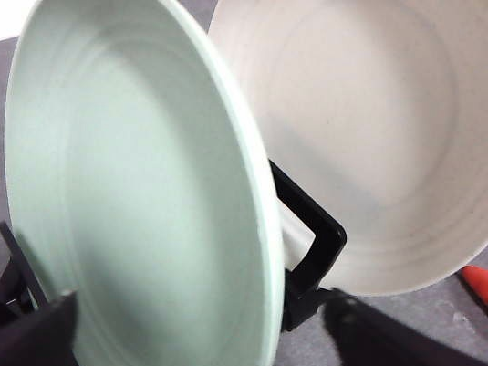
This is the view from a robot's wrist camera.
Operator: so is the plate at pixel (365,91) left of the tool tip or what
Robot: no
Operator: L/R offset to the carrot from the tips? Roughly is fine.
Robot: right by 19 cm
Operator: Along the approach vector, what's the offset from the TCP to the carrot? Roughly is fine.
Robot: about 14 cm
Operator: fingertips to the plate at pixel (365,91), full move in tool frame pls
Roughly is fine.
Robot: right by 9 cm, then up by 6 cm, then forward by 12 cm
